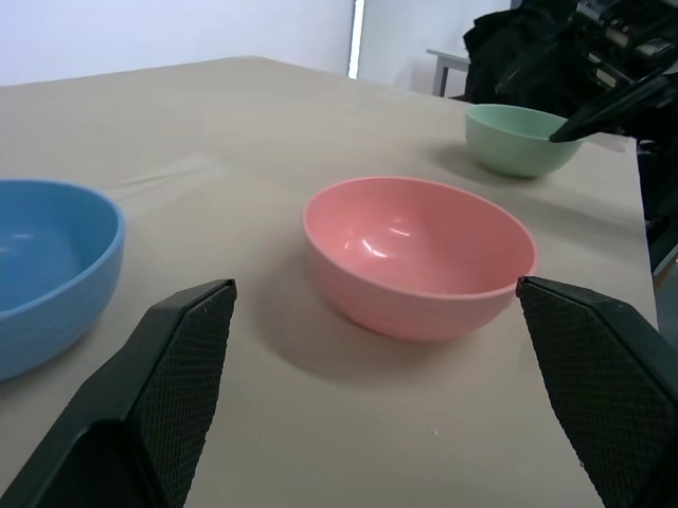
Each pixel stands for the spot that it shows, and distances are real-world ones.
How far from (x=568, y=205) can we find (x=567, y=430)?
401mm

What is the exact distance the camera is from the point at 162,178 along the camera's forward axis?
0.396 meters

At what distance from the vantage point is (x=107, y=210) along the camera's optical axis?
0.230 metres

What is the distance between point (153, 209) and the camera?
346 millimetres

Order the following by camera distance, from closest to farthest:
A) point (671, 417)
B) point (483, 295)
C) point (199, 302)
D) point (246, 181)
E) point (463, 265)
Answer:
point (671, 417), point (199, 302), point (483, 295), point (463, 265), point (246, 181)

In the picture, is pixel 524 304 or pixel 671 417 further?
pixel 524 304

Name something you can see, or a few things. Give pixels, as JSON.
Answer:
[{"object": "green bowl", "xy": [521, 139]}]

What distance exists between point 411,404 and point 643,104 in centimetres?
26.0

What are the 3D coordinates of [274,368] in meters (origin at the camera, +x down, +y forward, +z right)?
(0.058, 0.215, -0.033)

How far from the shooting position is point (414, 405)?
0.202 meters

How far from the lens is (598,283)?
0.309 m

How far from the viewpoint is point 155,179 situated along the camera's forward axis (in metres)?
0.392

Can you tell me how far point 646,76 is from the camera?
0.913ft

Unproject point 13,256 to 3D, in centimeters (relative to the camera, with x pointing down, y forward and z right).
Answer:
(0.1, 24.7, -19.5)

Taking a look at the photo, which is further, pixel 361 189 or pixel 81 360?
pixel 361 189

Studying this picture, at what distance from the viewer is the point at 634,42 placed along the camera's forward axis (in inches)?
10.83

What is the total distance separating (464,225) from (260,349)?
0.155 metres

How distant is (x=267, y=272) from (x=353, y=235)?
0.063 m
